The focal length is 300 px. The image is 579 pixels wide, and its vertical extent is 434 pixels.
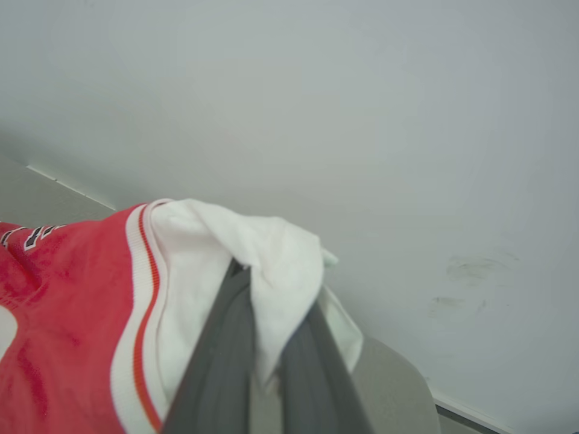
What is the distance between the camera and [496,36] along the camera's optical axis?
0.351 m

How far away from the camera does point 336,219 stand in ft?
1.815

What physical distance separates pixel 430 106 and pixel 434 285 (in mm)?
348

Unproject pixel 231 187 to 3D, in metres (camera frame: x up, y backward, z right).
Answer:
(0.058, -0.564, -0.114)

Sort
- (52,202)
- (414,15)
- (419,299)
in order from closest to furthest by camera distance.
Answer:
(414,15)
(52,202)
(419,299)

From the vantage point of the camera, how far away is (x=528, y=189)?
1.467ft

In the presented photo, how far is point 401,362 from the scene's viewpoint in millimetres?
468

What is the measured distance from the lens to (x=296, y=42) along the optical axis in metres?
0.395

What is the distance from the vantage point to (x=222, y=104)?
1.537 feet

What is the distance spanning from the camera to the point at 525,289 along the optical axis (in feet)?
1.812

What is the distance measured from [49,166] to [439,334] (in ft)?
3.252

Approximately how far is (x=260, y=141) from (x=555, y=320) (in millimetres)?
643

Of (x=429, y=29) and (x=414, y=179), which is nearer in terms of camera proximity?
(x=429, y=29)

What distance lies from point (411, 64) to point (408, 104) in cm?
5.1

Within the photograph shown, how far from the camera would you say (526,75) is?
367 mm

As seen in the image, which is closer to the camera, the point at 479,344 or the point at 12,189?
the point at 12,189

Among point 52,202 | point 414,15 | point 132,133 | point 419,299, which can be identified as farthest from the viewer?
point 419,299

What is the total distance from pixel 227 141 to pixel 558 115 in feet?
1.518

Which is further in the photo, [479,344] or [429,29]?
[479,344]

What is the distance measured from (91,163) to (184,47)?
36.5cm

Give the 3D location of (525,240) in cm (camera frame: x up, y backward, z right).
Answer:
(-3.8, -49.7, 37.7)

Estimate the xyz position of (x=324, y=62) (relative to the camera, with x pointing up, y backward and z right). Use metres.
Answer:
(0.211, -0.404, 0.047)

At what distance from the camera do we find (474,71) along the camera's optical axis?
0.376 metres
